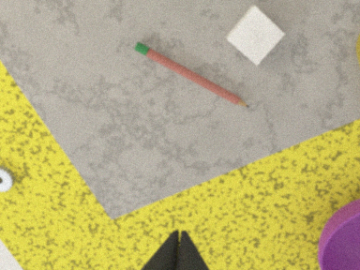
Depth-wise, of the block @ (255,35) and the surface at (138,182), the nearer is the block @ (255,35).
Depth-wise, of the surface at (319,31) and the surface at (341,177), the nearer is the surface at (319,31).
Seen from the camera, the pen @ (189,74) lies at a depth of 0.39 m.
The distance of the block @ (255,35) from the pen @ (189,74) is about 0.08 m.
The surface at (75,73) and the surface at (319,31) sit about 0.28 m from each other.
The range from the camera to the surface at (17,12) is 0.38 m.
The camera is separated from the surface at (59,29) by 0.39 m.
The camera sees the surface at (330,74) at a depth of 0.39 m.
